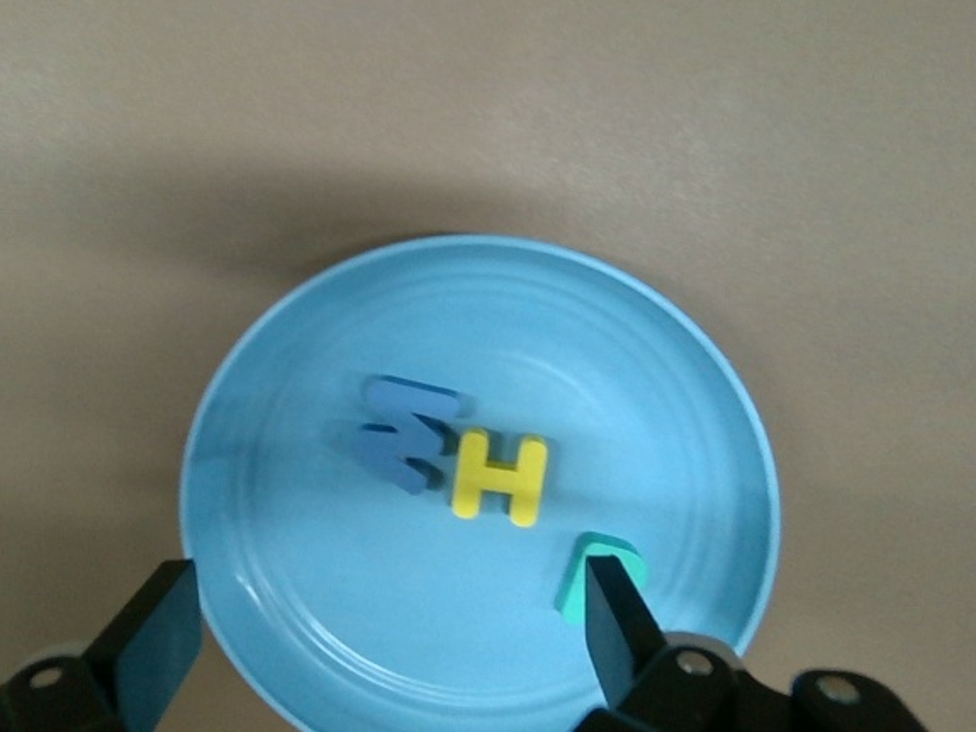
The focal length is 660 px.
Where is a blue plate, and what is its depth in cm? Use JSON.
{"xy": [374, 612], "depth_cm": 24.3}
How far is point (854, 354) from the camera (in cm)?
22.3
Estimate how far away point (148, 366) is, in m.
0.240
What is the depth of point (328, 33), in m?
0.216
